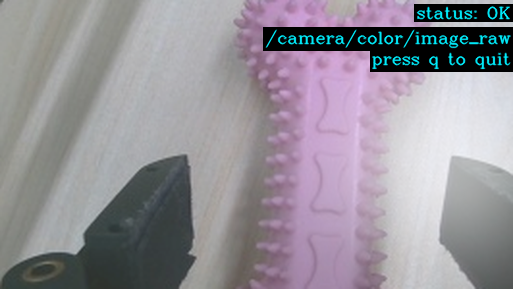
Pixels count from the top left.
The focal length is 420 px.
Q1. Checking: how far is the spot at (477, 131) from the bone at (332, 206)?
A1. 68 millimeters

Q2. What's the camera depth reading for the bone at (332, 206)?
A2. 103 millimeters

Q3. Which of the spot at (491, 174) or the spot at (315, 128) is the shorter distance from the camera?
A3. The spot at (491, 174)

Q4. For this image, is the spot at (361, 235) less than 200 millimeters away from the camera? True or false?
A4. True

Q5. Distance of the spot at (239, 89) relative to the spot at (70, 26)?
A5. 62 millimeters

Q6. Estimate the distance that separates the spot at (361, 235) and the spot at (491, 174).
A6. 33 millimeters

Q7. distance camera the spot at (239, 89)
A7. 141 millimeters

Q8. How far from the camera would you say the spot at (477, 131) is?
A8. 137 millimeters

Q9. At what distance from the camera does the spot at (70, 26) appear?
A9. 147 millimeters

